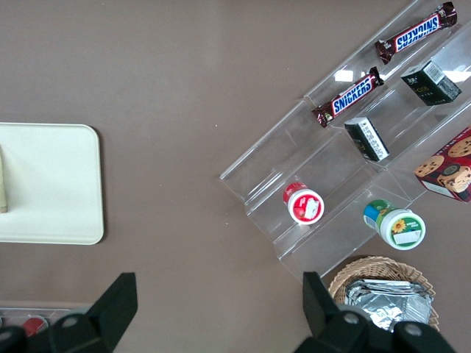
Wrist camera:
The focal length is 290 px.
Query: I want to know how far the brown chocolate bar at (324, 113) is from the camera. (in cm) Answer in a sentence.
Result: Looking through the camera, the brown chocolate bar at (324, 113) is about 51.7 cm away.
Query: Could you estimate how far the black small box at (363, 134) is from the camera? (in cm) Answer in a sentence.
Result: In camera coordinates, the black small box at (363, 134) has a depth of 43.6 cm.
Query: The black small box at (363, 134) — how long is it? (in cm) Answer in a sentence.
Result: At full length, the black small box at (363, 134) measures close to 7.7 cm.
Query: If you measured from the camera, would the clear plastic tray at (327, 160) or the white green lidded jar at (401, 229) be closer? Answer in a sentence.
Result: When the clear plastic tray at (327, 160) and the white green lidded jar at (401, 229) are compared by distance to the camera, the closer is the white green lidded jar.
